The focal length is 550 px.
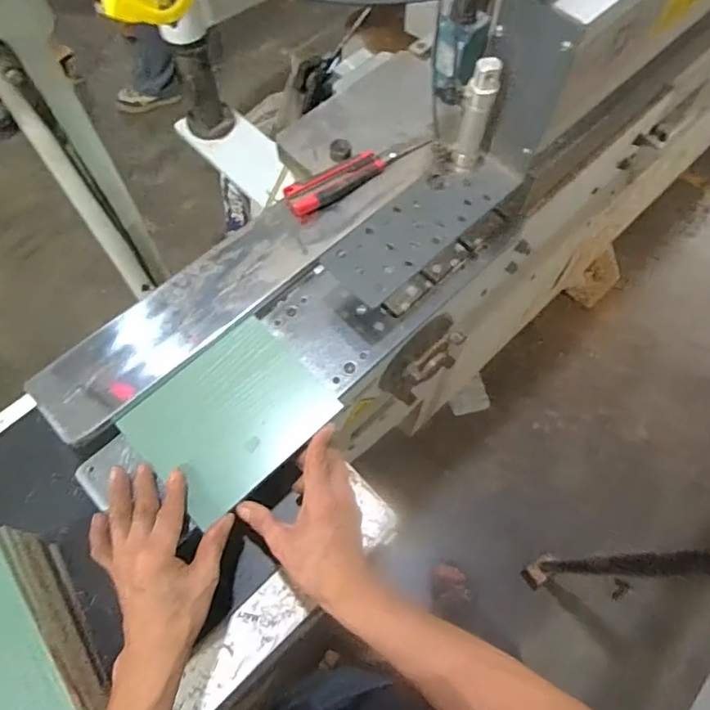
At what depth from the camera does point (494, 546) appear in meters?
1.439

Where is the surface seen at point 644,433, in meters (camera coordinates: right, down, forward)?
(0.828, 0.224, 1.569)

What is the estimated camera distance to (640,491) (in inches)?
59.22

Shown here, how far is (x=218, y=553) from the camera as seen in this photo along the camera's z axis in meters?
0.499

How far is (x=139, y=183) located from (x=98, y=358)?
4.766 feet

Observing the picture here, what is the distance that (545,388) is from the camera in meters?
1.613

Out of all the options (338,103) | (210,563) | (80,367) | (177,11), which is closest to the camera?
(177,11)

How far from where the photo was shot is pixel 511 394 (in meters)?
1.566

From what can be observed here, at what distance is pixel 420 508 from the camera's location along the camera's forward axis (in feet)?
4.758

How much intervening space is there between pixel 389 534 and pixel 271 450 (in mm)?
182

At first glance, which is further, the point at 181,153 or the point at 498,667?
the point at 181,153

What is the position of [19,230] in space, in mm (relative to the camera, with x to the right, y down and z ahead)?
(-1053, -391, 1718)

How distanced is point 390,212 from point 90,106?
7.264 ft

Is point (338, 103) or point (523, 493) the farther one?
point (523, 493)

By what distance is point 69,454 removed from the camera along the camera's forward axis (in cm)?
63.4

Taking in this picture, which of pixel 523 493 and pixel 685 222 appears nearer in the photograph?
pixel 523 493

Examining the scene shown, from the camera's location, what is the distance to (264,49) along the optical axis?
2.038m

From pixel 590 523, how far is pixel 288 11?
197.4 centimetres

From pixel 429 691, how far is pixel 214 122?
41.58 inches

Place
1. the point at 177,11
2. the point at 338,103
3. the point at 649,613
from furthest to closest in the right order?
the point at 649,613, the point at 338,103, the point at 177,11

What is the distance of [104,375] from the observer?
55.6 centimetres

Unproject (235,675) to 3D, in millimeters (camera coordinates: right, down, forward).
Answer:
(-121, 324, 554)

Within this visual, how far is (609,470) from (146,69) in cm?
193.5
